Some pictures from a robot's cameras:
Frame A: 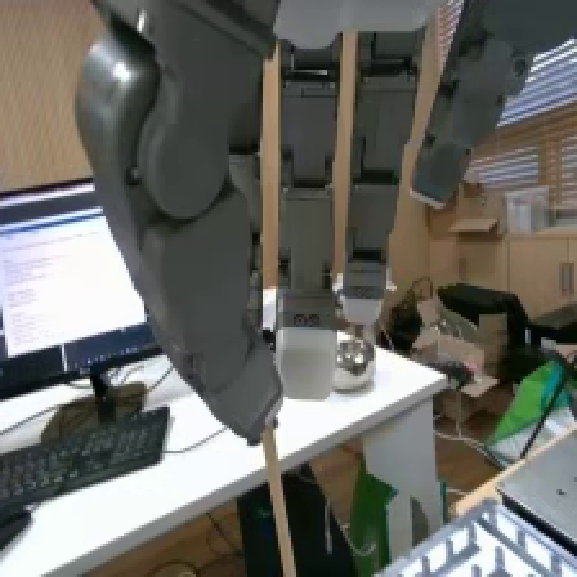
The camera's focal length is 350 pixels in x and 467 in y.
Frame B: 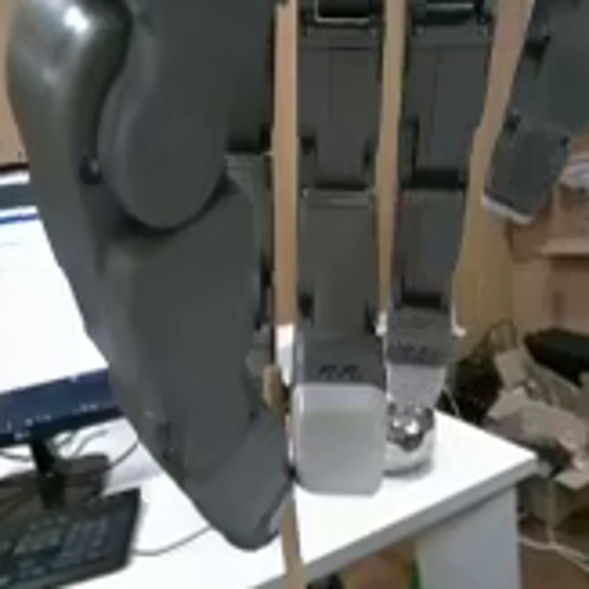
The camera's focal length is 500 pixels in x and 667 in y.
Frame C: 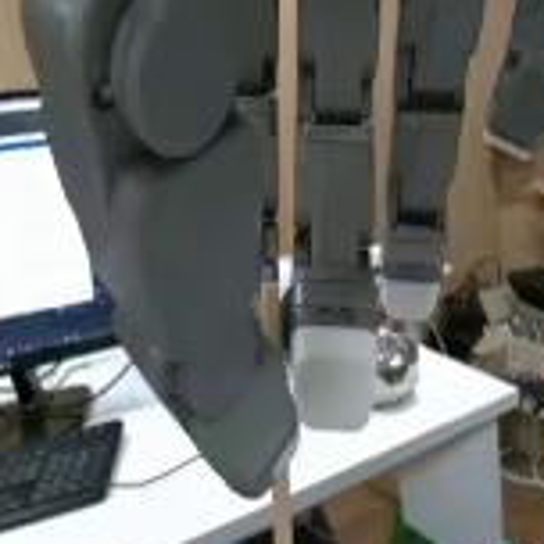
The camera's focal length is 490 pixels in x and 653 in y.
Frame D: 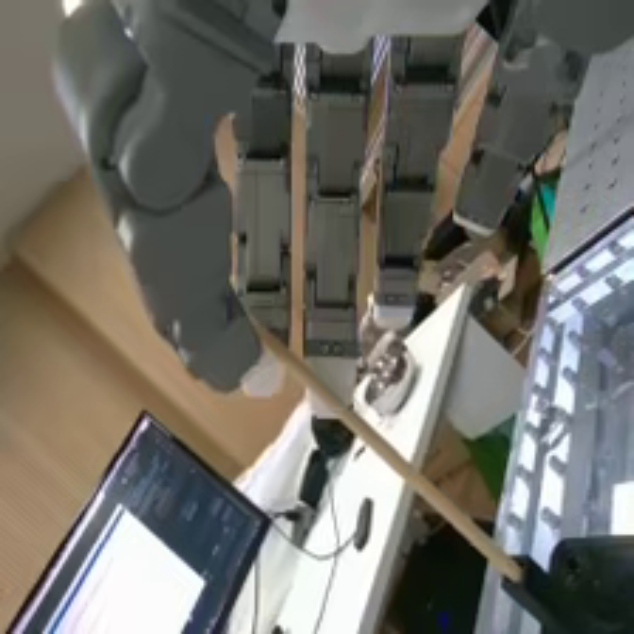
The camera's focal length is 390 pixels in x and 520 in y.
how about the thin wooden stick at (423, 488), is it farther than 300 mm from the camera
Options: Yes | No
No
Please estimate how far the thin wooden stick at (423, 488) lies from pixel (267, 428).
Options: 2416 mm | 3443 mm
2416 mm
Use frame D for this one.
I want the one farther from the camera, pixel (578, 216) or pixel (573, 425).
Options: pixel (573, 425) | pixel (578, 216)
pixel (578, 216)
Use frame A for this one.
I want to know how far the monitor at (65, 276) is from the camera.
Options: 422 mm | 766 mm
766 mm
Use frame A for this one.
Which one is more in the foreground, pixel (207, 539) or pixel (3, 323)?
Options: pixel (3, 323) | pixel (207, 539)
pixel (3, 323)
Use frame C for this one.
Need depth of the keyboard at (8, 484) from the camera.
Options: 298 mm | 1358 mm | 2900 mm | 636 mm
636 mm
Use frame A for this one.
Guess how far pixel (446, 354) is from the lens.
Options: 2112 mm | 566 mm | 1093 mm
2112 mm
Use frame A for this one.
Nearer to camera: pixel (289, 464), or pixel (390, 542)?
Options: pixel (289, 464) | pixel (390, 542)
pixel (289, 464)
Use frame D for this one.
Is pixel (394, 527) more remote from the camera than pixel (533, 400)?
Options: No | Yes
Yes
